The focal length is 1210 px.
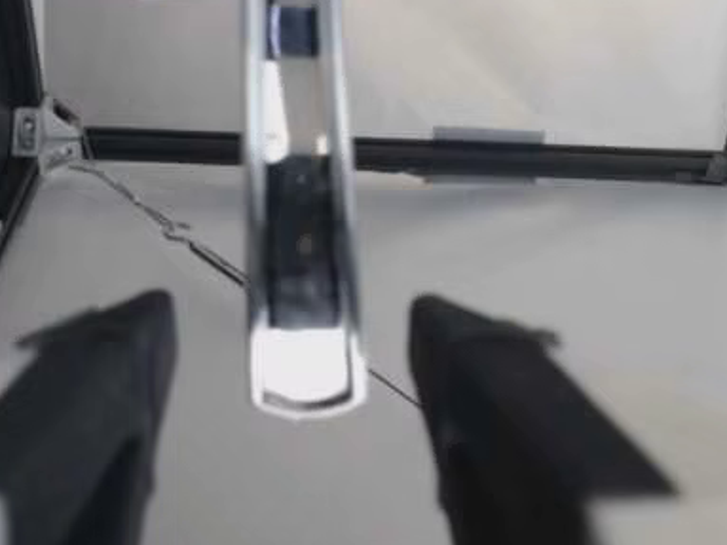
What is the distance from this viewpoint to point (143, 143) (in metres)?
1.007

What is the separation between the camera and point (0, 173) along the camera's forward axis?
930 mm

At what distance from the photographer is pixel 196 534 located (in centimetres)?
69.1

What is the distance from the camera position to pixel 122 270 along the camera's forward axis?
0.886m

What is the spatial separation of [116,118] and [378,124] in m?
0.237

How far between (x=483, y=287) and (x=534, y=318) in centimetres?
4.6

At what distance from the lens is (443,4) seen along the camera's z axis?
101.9 cm

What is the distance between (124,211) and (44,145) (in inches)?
3.68

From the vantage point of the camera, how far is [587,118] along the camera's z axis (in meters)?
1.082

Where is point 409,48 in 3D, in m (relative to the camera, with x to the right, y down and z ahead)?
(0.038, -0.190, 1.039)

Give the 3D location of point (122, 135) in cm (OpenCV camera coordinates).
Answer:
(-20.1, -11.4, 100.7)

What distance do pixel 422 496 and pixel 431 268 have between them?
219 mm

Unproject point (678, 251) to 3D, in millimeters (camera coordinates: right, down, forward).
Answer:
(239, -16, 935)

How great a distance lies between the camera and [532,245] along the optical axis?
0.929 meters

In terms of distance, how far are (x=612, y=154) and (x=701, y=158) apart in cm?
7.2

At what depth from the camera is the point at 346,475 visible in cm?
73.7

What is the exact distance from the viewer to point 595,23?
40.74 inches
